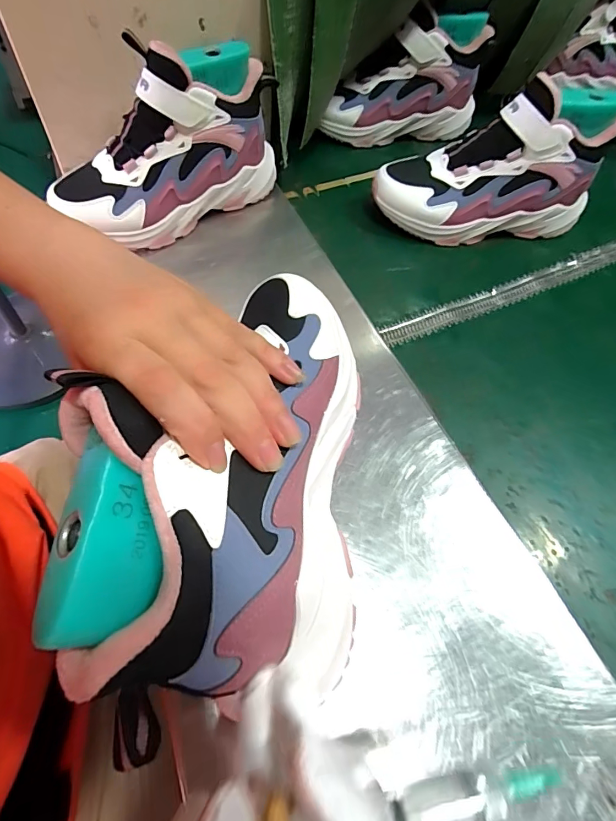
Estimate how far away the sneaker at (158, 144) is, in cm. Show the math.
Edge pixels: (248, 56), (157, 249)
Actual span parallel to the image plane ~ 20.3 cm
Apparent span = sqrt((248 - 157)**2 + (249 - 56)**2) = 213 px
Focal length ~ 430 px
Distance = focal length * actual span / apparent span = 430 * 20.3 / 213 = 41.0 cm
